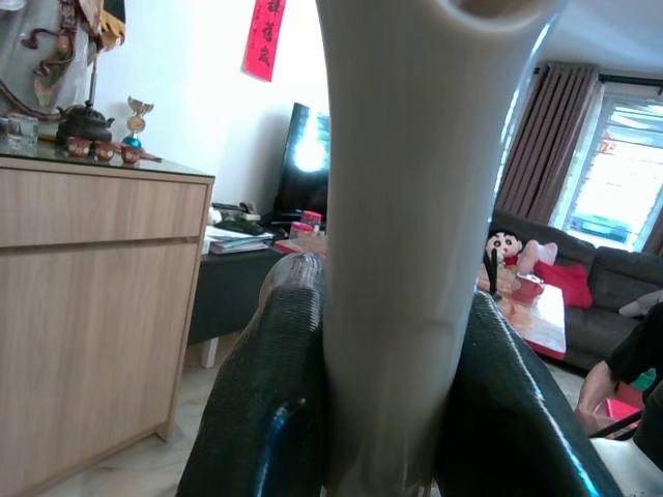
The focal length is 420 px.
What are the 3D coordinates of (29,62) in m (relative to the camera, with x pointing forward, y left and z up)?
(1.008, 0.755, 0.469)

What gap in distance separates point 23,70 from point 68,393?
2.636ft

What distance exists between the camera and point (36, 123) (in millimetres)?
925

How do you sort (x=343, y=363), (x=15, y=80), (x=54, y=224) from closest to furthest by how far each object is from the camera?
(x=343, y=363)
(x=54, y=224)
(x=15, y=80)

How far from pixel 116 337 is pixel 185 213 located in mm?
366

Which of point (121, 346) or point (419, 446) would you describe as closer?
point (419, 446)

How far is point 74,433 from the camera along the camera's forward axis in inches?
41.62

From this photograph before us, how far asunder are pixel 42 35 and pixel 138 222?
515 mm

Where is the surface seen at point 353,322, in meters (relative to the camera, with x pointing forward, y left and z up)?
(0.058, -0.002, -0.010)

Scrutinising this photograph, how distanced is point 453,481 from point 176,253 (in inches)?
46.11

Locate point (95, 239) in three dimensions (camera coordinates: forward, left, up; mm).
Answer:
(942, 551, 29)

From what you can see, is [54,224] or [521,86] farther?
[54,224]

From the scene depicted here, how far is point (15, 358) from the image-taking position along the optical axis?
2.927 feet

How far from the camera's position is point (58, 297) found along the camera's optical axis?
918mm

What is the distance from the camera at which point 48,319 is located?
0.920 m

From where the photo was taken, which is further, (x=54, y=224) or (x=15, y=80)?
(x=15, y=80)

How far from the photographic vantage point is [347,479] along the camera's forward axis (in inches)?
2.63

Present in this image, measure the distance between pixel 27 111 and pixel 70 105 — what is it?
9.8 centimetres

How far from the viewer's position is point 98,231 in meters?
0.942

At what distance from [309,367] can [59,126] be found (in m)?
1.154

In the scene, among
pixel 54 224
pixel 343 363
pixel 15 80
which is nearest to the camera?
pixel 343 363

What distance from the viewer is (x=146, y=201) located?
40.10 inches

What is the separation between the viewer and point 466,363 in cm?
6.2
